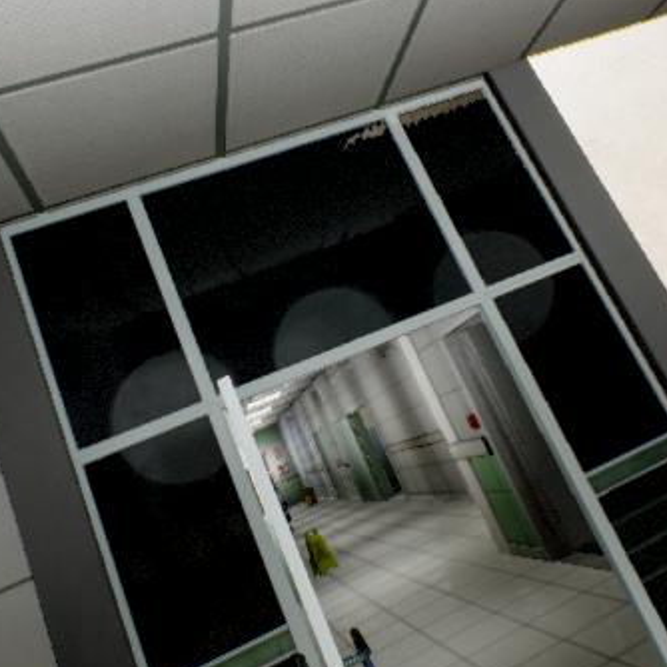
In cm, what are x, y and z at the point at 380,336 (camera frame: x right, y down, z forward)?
(24, 0, 345)

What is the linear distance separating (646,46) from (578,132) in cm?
91

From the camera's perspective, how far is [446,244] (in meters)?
3.69

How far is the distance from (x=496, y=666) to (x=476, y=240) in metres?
2.64

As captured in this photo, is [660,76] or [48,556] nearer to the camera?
[48,556]

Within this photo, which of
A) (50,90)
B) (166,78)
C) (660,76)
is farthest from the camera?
(660,76)

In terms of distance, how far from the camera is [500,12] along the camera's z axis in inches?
131

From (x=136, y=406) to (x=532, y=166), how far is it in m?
2.68

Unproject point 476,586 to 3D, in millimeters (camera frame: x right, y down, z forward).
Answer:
(1240, 2202, 5985)

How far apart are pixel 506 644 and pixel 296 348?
8.56 feet

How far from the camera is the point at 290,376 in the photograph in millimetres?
3304

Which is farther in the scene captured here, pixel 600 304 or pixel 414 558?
pixel 414 558

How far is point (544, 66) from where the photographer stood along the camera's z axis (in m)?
4.04

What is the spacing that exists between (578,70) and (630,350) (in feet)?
5.93

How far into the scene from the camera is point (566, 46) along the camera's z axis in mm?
4108

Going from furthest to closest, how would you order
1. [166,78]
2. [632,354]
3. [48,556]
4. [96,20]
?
[632,354]
[48,556]
[166,78]
[96,20]

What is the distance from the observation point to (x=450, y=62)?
3604 mm

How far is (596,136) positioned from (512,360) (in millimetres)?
1565

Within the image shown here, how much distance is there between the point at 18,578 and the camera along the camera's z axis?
9.35ft

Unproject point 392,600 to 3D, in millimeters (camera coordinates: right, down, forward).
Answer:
(560, 2618, 6685)

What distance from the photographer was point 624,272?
3.73 metres

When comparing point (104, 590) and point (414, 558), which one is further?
point (414, 558)

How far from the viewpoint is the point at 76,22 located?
2.12m
